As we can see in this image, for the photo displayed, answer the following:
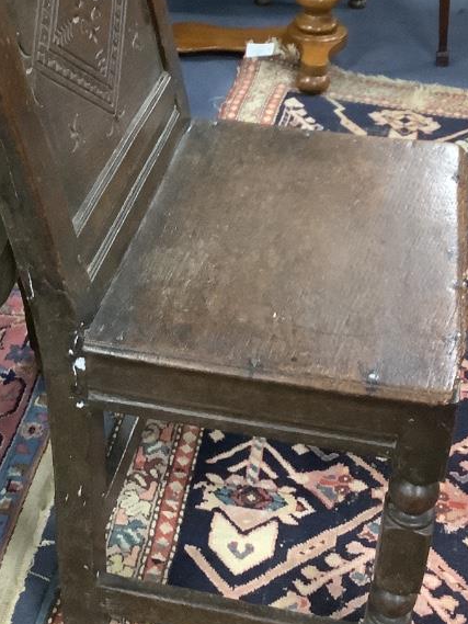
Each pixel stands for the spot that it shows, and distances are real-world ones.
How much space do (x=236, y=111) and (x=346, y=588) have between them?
1403 millimetres

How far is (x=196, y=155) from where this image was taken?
1304 mm

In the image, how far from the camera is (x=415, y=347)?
0.99m

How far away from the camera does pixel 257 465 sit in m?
1.56

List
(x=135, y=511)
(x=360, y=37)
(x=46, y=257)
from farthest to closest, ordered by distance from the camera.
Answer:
1. (x=360, y=37)
2. (x=135, y=511)
3. (x=46, y=257)

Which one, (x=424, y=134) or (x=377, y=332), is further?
(x=424, y=134)

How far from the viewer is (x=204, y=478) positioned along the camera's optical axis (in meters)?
1.53

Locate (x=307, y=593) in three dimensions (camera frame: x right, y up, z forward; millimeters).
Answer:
(104, -400, 1373)

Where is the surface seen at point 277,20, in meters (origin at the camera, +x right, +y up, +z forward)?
(0.14, 0.95, 2.95)

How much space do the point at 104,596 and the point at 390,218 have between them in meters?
0.61

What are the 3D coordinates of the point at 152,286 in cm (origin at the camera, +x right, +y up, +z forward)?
(-9, 3, 106)

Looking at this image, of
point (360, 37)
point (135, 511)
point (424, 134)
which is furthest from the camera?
point (360, 37)

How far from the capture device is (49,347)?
3.24ft

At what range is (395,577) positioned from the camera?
110cm

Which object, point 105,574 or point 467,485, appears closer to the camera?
point 105,574

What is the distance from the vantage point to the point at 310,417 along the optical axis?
0.98 metres

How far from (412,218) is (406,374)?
30 cm

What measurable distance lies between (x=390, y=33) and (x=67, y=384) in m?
2.22

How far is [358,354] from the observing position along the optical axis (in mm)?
980

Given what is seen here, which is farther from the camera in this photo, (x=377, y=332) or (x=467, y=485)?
(x=467, y=485)

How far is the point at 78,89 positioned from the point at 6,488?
0.75m

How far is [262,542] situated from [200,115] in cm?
132

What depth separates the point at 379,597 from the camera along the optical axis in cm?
113
